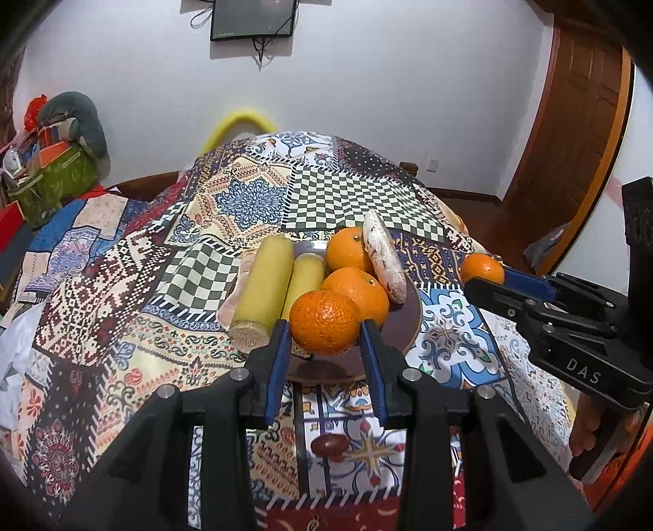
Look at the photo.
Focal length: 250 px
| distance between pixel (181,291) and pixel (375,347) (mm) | 211 |
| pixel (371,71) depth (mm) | 1048 |
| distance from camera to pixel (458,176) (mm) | 1675 |
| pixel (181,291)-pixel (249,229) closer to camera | pixel (181,291) |
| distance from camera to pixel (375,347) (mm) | 94 |
